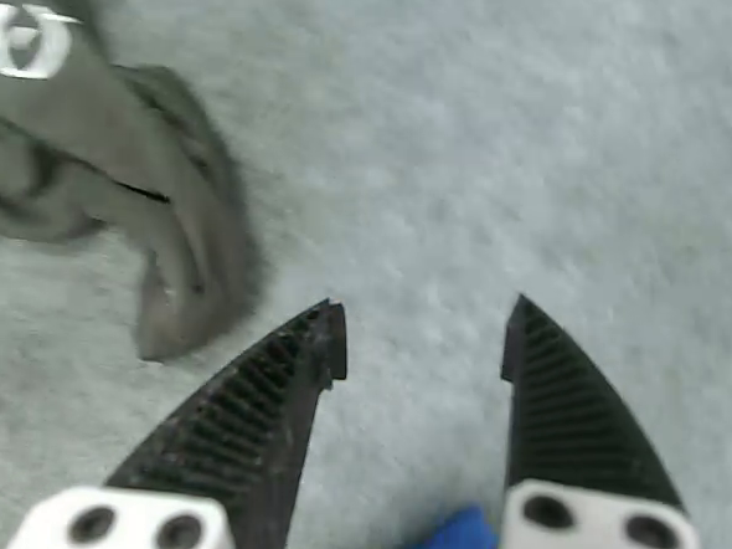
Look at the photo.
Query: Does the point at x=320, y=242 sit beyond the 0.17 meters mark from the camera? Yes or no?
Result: Yes
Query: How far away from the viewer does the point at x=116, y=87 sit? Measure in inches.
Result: 8.1 inches
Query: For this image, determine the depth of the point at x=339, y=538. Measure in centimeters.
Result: 30.1 centimeters
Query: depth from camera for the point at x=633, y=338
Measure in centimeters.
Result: 28.5 centimeters
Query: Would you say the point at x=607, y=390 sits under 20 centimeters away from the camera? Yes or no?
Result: Yes
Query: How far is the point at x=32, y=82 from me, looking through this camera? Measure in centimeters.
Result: 18.9 centimeters
